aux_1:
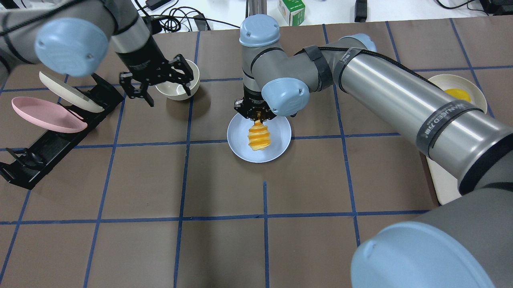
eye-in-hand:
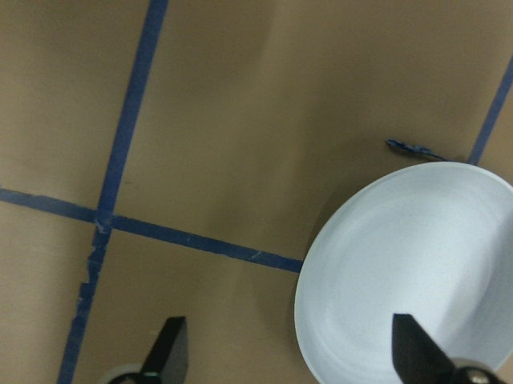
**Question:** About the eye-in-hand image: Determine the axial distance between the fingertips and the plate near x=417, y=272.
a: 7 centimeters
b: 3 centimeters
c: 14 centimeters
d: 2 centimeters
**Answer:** c

